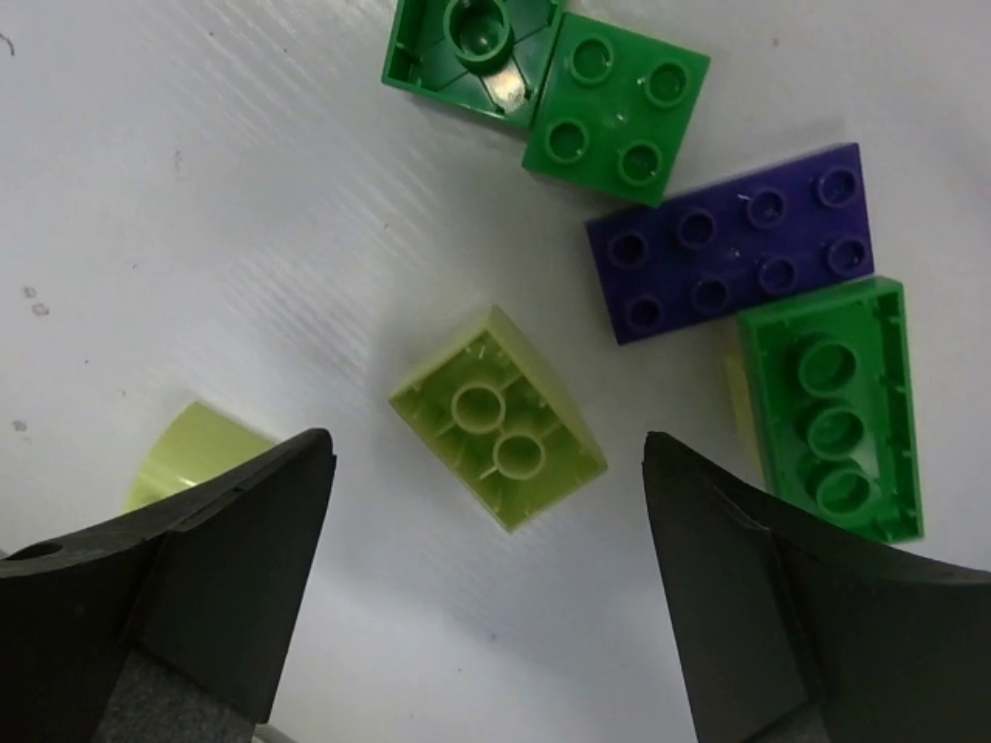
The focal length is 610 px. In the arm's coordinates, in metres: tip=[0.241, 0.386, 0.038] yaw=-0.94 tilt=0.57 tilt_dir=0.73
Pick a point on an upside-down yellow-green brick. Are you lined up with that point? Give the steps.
Upside-down yellow-green brick: at (496, 423)
Going straight down, the gripper lands at: (486, 442)
Gap right in the image ≈ 0.003 m
Gap up in the image ≈ 0.005 m
Image right, in the arm's axes = (cos(yaw), sin(yaw)) = (cos(-0.94), sin(-0.94)) = (0.590, -0.808)
Image up, in the arm's axes = (-sin(yaw), cos(yaw)) = (0.808, 0.590)
Move = gap right * image right + gap up * image up = 0.003 * (0.590, -0.808) + 0.005 * (0.808, 0.590) = (0.006, 0.001) m
New position = tip + move = (0.241, 0.386) + (0.006, 0.001) = (0.247, 0.387) m
Distance to move = sqrt(0.006^2 + 0.001^2) = 0.006 m
Lined up (within 0.02 m)? 0.006 < 0.02, so yes
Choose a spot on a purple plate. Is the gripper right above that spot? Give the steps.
Purple plate: at (730, 243)
Going straight down, the gripper lands at: (486, 442)
Gap right in the image ≈ 0.056 m
Gap up in the image ≈ 0.048 m
Image right, in the arm's axes = (cos(yaw), sin(yaw)) = (cos(-0.94), sin(-0.94)) = (0.590, -0.808)
Image up, in the arm's axes = (-sin(yaw), cos(yaw)) = (0.808, 0.590)
Move = gap right * image right + gap up * image up = 0.056 * (0.590, -0.808) + 0.048 * (0.808, 0.590) = (0.072, -0.017) m
New position = tip + move = (0.241, 0.386) + (0.072, -0.017) = (0.313, 0.369) m
Distance to move = sqrt(0.072^2 + (-0.017)^2) = 0.074 m
Lined up (within 0.02 m)? 0.074 >= 0.02, so no
